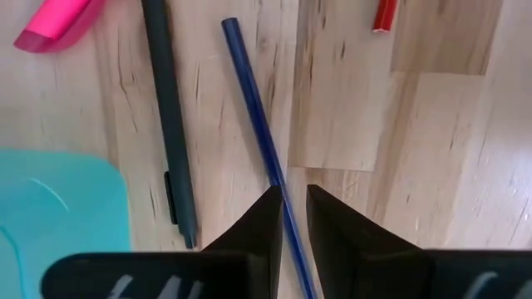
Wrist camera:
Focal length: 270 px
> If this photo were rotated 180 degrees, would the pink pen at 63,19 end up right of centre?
yes
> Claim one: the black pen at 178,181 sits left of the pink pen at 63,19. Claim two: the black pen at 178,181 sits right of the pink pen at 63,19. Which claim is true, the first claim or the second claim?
the second claim
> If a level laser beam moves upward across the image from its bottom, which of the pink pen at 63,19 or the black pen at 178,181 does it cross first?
the black pen
